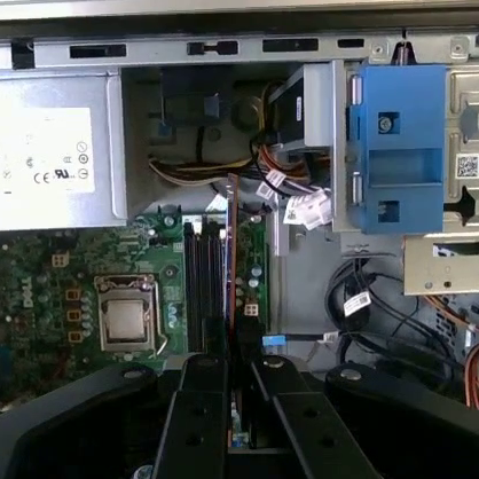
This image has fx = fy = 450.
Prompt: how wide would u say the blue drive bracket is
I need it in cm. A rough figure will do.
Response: Roughly 5 centimeters

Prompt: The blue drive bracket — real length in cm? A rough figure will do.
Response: Roughly 8 centimeters

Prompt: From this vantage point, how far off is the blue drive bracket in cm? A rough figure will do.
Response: Roughly 22 centimeters

